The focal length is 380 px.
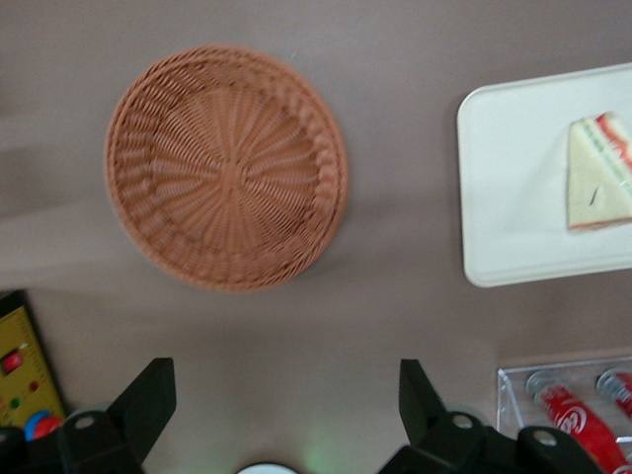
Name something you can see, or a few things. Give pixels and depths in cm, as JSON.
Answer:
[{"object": "cream tray", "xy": [513, 178], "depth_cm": 50.3}, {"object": "round reddish-brown basket", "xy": [227, 167], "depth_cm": 49.4}, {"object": "yellow panel", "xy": [23, 368], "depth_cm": 54.3}, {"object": "sandwich", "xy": [598, 173], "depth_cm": 49.9}]

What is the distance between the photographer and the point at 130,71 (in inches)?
18.70

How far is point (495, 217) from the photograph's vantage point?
0.52 metres

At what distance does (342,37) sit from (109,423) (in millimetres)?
470

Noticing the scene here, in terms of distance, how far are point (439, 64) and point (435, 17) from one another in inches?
2.07

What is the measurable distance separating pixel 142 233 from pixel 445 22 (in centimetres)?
45.3

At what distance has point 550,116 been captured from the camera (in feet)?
1.57

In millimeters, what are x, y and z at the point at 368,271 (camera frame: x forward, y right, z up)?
(547, 71, -41)

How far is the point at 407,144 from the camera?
495 millimetres

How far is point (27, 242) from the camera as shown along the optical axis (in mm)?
544

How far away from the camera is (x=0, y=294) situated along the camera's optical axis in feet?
1.77

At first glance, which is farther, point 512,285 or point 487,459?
point 512,285

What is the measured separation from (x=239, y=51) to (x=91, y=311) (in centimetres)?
43.5

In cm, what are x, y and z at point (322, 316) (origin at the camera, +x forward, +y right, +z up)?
(56.9, 0.6, -11.0)

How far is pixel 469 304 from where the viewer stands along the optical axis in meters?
0.56

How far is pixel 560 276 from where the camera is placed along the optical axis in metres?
0.54

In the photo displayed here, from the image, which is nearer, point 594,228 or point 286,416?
point 594,228

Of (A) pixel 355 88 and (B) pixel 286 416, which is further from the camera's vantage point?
(B) pixel 286 416
